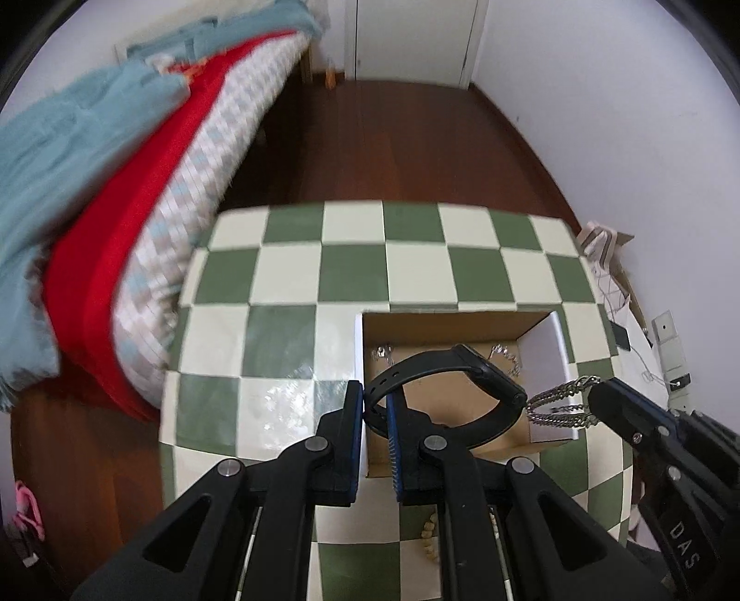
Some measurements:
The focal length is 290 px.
the spot at <533, 243> or the spot at <283, 444> nearer camera = The spot at <283, 444>.
the spot at <358, 540> depth value = 8 inches.
farther from viewpoint the spot at <429, 114> vs the spot at <292, 412> = The spot at <429, 114>.
direct distance the spot at <533, 243>–the spot at <454, 102> = 67 inches.
the spot at <454, 102> distance from lens = 56 inches.
depth at the spot at <257, 272> = 12 inches.
